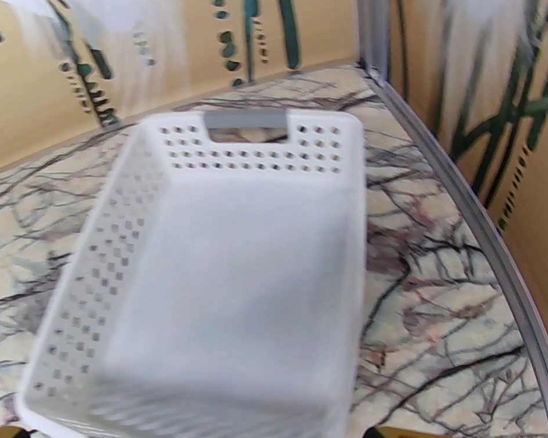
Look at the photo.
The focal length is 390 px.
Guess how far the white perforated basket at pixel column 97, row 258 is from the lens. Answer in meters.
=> 0.291 m
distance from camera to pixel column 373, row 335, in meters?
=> 0.295 m
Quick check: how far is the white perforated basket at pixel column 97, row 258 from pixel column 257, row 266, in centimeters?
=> 13.7 cm
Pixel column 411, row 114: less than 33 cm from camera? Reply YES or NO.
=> NO
